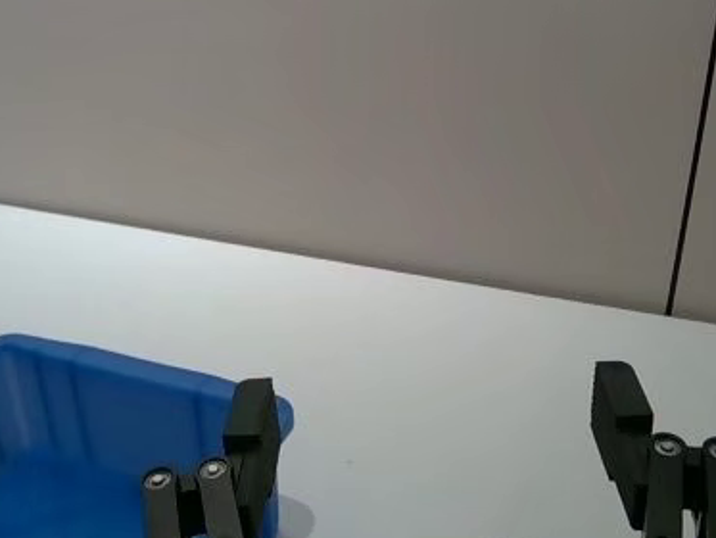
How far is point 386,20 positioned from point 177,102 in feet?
0.665

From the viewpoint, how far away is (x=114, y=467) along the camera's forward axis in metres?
0.426

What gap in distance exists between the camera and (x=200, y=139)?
2.128 feet

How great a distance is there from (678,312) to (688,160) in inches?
4.76

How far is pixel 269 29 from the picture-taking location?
1.904 ft

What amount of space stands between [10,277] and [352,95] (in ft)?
1.016

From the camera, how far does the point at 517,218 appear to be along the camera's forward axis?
57.5 centimetres

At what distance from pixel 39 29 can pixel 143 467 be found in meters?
0.423

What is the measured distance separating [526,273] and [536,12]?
203mm

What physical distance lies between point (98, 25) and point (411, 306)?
35.0 centimetres

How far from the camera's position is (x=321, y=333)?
55.0 cm

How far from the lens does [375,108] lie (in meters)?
0.578

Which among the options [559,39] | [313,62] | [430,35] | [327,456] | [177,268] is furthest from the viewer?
[177,268]

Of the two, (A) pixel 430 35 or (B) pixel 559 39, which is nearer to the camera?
(B) pixel 559 39

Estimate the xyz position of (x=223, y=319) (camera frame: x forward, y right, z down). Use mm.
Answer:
(568, -97, 36)

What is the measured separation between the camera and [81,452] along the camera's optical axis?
1.418 feet

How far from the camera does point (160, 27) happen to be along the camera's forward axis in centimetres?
61.3

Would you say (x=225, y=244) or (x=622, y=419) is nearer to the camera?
(x=622, y=419)

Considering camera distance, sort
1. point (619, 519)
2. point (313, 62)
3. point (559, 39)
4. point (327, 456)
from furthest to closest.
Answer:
point (313, 62) > point (559, 39) > point (327, 456) > point (619, 519)

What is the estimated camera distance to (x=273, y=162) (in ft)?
2.077

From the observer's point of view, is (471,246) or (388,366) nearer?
(388,366)

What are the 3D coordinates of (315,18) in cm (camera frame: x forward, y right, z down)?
(56.2, -3.2, -19.0)

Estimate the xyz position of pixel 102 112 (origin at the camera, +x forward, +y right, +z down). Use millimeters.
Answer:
(672, -224, -139)
